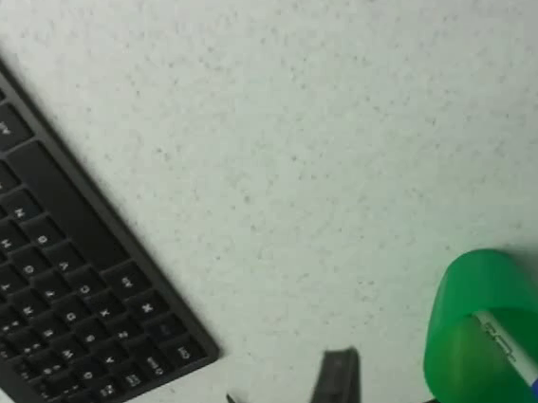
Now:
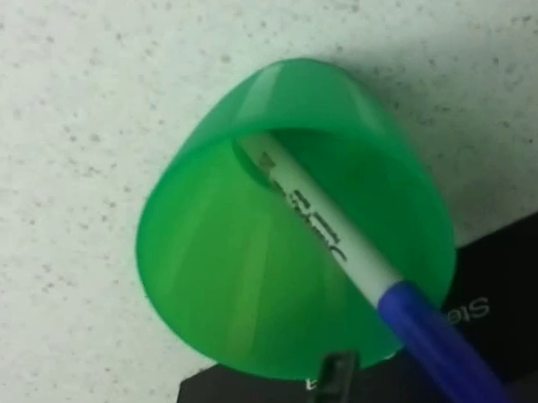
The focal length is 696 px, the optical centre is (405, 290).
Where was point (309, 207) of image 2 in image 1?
[495, 332]
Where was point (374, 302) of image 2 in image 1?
[530, 383]
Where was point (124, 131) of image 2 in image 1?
[387, 280]
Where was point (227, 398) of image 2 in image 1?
out of view
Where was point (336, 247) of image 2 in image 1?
[510, 354]
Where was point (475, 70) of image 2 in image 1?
out of view
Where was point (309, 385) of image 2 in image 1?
out of view
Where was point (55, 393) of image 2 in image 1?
out of view
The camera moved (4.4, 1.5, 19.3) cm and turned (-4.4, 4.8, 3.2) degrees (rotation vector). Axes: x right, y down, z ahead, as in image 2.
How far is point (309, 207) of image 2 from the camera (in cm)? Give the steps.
Same point in image 1: (495, 332)
Lens distortion: small
With the camera's turn undone = (495, 332) rotated by (4.4, -4.8, -3.2) degrees = (437, 275)
Shift in x = 437 - 309 = 128 px
Pixels from centre = 437 - 405 = 32 px
Depth = (focal length * move right - pixels from centre * move ahead) / shift = (696 * 4.4 - 32 * 19.3) / 128 = (3062.4 - 617.6) / 128 = 2444.8 / 128 = 19.1 cm
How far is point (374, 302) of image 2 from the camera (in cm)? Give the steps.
Same point in image 1: (530, 383)
Lens distortion: small
With the camera's turn undone = (530, 383) rotated by (4.4, -4.8, -3.2) degrees = (473, 323)
Shift in x = 473 - 374 = 99 px
Pixels from centre = 473 - 405 = 68 px
Depth = (focal length * move right - pixels from centre * move ahead) / shift = (696 * 4.4 - 68 * 19.3) / 99 = (3062.4 - 1312.4) / 99 = 1750 / 99 = 17.7 cm
